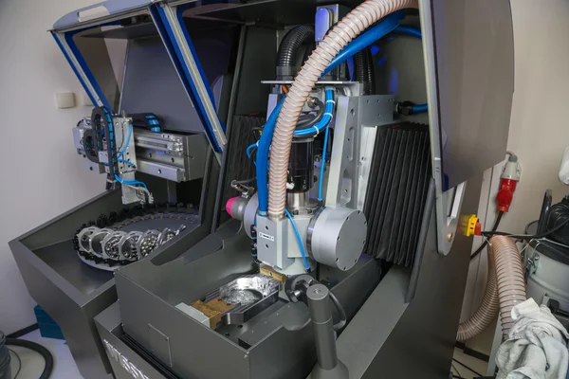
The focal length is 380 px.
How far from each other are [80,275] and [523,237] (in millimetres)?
1521

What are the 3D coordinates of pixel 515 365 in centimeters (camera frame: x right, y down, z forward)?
(56, 43, 92)

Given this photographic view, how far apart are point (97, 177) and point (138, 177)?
0.54 meters

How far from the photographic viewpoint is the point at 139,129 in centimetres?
150

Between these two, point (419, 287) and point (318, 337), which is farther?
point (419, 287)

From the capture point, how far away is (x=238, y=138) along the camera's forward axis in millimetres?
1307

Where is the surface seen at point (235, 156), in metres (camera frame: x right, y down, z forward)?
(-0.17, -0.11, 1.31)

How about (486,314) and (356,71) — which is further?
(486,314)

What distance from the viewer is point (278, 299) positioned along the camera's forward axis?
101cm

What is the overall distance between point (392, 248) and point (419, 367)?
36 centimetres

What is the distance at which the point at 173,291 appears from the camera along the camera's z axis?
1012 millimetres

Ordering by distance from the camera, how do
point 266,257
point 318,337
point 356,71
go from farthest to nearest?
point 356,71, point 266,257, point 318,337

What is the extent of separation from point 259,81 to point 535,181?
1074 mm

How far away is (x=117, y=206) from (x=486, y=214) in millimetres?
1563

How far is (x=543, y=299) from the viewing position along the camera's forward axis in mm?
1134

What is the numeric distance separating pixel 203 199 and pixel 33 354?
131 centimetres

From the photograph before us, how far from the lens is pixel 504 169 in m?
1.40

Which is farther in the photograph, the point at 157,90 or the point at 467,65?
the point at 157,90

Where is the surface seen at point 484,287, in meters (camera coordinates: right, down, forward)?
(0.83, 0.41, 1.58)

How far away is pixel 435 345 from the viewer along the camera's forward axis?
1.14 m

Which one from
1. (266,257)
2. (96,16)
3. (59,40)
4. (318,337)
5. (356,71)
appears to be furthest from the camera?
(59,40)

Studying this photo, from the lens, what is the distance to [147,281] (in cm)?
97

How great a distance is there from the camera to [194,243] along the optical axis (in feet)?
4.27
